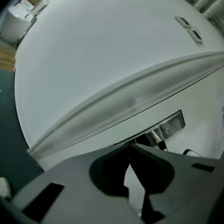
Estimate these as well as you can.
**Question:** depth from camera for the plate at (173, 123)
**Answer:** 17.5 centimetres

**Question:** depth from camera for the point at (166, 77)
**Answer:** 15.0 centimetres

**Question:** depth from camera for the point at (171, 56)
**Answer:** 13.6 centimetres

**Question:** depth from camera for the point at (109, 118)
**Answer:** 21.4 centimetres

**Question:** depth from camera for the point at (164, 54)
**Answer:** 14.6 centimetres

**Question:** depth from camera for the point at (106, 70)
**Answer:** 19.2 centimetres

